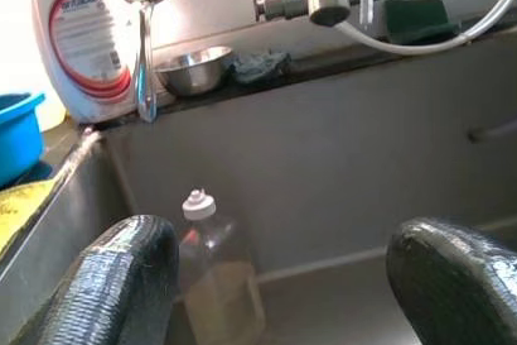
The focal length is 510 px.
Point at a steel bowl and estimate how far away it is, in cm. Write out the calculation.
Location: (196, 72)
Opposite edges: (161, 83), (229, 64)
Size in the image = sqrt((229 - 161)**2 + (83 - 64)**2) = 71 px
Real size ~ 7.0 cm
Distance from the camera = focal length * real size / size in the image = 510 * 7.0 / 71 = 50.3 cm
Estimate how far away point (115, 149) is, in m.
0.52
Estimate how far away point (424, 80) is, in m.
0.52
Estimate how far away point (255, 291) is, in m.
0.52
